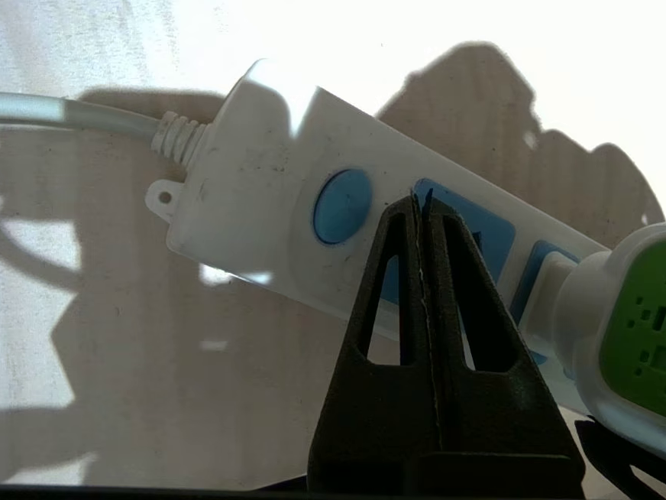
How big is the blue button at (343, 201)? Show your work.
Real size ≈ 2.3 cm
Opposite edges: (329, 244), (354, 169)
Size in the image = sqrt((354 - 329)^2 + (244 - 169)^2) = 79 px
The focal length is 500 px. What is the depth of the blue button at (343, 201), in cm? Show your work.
Distance = focal length * real size / size in the image = 500 * 2.3 / 79 = 14.6 cm
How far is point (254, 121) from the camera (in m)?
0.134
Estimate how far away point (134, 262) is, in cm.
14.8
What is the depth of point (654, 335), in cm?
11.3
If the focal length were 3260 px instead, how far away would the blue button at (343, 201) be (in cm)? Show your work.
Distance = focal length * real size / size in the image = 3260 * 2.3 / 79 = 94.9 cm
